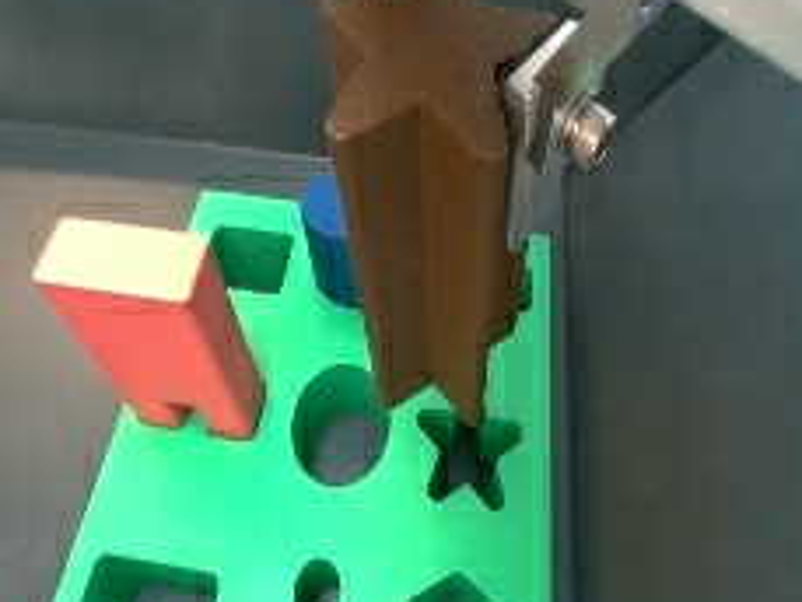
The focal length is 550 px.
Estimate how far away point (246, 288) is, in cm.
38.3
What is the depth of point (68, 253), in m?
0.215
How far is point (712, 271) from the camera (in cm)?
30.4
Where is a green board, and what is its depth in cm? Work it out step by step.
Position in the image: (274, 530)
Edges: (110, 449), (551, 449)
Size in the image = 551 - 110 = 441 px
True size ≈ 23.1 cm
Depth = focal length × true size / size in the image = 550 × 23.1 / 441 = 28.8 cm
